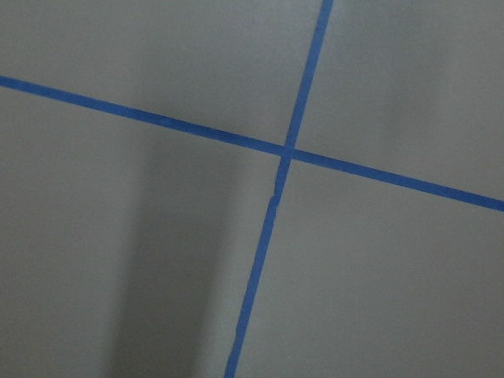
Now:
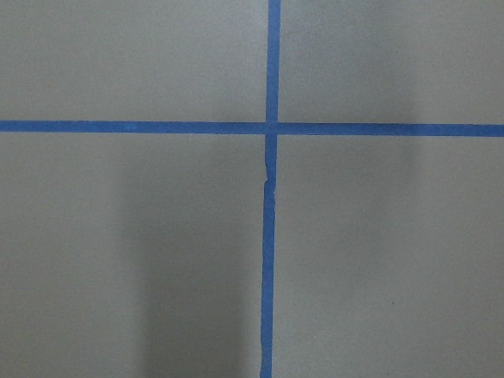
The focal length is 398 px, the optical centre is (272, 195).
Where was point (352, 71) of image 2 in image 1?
[368, 120]
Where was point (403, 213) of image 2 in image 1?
[381, 251]
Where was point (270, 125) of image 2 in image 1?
[287, 149]
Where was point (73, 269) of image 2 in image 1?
[86, 233]
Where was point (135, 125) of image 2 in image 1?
[169, 120]
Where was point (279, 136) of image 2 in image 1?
[292, 160]
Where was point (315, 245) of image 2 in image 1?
[301, 261]
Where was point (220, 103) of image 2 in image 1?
[248, 120]
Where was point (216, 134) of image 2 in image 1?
[238, 146]
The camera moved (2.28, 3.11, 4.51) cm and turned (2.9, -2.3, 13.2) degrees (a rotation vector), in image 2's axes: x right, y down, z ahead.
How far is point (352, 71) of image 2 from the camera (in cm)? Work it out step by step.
Same point in image 1: (368, 120)
Lens distortion: small
With the camera's turn undone = (368, 120) rotated by (-2.9, 2.3, -13.2) degrees = (366, 118)
Parallax in y = 118 - 71 = 47 px
Pixels from centre = 118 - 195 = -77 px
Depth = (focal length * move down - pixels from centre * move ahead) / parallax = (398 * 3.11 - (-77) * 4.51) / 47 = (1237.78 - (-347.27)) / 47 = 1585.05 / 47 = 33.7 cm
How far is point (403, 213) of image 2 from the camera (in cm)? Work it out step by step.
Same point in image 1: (381, 251)
Lens distortion: small
With the camera's turn undone = (381, 251) rotated by (-2.9, 2.3, -13.2) degrees = (412, 244)
Parallax in y = 244 - 213 = 31 px
Pixels from centre = 244 - 195 = 49 px
Depth = (focal length * move down - pixels from centre * move ahead) / parallax = (398 * 3.11 - 49 * 4.51) / 31 = (1237.78 - 220.99) / 31 = 1016.79 / 31 = 32.8 cm
